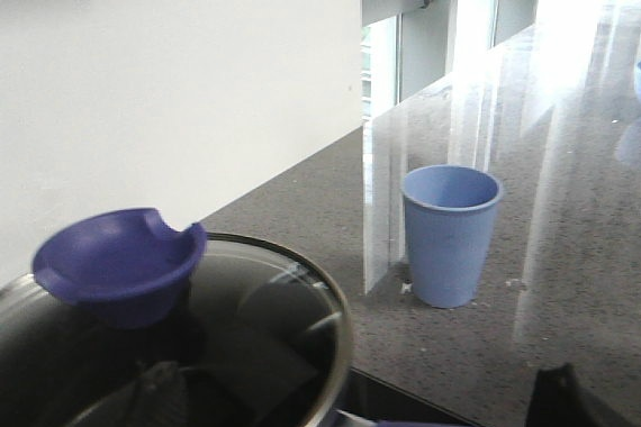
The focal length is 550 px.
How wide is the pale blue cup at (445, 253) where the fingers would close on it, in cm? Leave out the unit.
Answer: 7.0
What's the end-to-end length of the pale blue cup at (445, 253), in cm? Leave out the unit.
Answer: 12.1
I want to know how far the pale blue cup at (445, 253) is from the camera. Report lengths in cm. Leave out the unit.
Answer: 45.2
